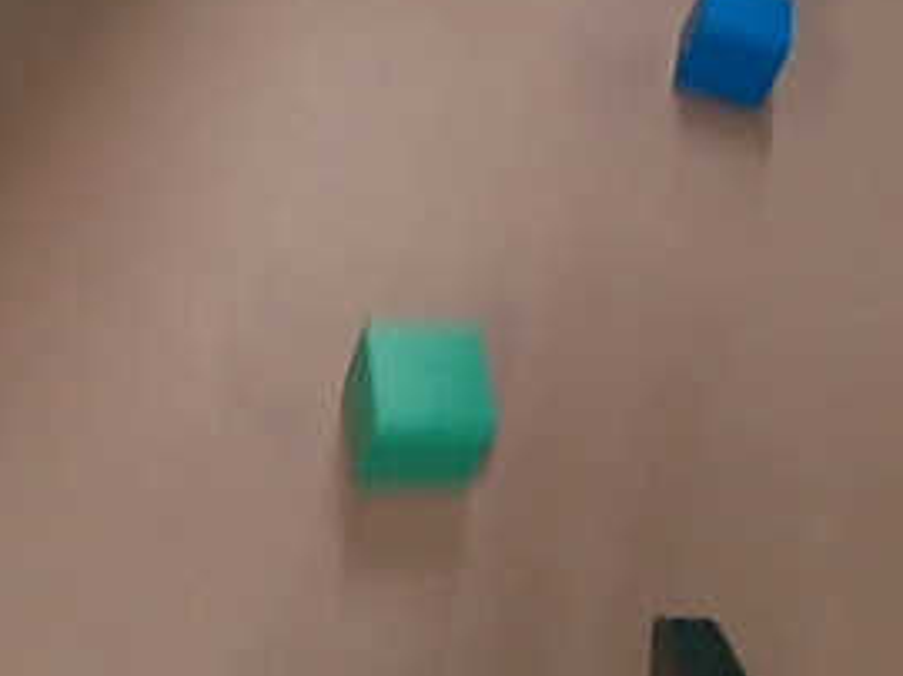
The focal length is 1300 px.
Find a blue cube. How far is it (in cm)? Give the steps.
Location: (737, 38)
Edges: (686, 26), (786, 55)
Apparent size = sqrt((786 - 686)^2 + (55 - 26)^2) = 104 px
Real size ≈ 5.6 cm
Distance from the camera = focal length * real size / apparent size = 1300 * 5.6 / 104 = 70.0 cm
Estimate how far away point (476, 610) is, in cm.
50.9
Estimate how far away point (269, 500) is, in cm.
52.4
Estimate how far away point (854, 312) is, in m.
0.651
